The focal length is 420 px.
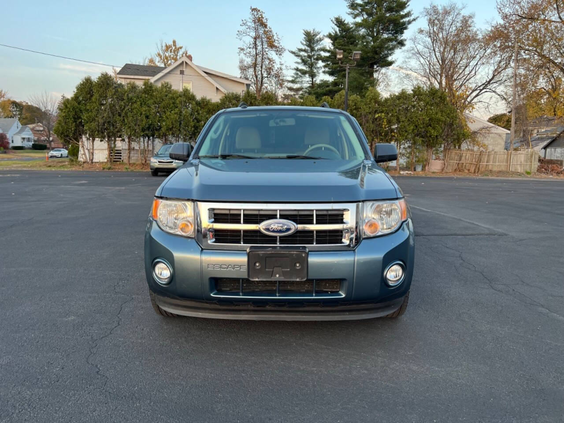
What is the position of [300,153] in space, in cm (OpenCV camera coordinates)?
(18, -55, 398)

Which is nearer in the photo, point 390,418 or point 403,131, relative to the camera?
point 390,418

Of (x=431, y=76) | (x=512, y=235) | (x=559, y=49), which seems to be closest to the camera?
(x=512, y=235)

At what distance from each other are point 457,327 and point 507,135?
2547 inches

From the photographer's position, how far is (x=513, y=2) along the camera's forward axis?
102 ft

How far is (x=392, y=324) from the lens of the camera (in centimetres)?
337

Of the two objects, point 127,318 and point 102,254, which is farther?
point 102,254

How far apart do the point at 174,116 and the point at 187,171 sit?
75.0 ft

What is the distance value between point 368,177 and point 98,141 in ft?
98.9

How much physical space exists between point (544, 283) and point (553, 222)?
4571mm

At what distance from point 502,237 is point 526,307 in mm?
3252

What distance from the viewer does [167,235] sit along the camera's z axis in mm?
2848

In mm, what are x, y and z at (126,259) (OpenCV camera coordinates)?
(-1925, 598, 5184)

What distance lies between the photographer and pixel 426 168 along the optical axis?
85.4 ft

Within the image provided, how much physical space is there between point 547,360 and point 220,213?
243 centimetres

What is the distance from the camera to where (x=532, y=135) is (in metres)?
48.1

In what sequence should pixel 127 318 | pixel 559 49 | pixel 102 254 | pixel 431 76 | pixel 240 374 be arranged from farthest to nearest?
pixel 431 76, pixel 559 49, pixel 102 254, pixel 127 318, pixel 240 374

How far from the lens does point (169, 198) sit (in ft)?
9.59

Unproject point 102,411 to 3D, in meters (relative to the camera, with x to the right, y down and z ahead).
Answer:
(-0.96, 1.06, 2.22)

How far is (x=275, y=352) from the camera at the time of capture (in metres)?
2.92

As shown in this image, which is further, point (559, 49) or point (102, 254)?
point (559, 49)

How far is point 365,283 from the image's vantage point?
2703 millimetres

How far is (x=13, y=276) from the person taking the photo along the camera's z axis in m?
4.49
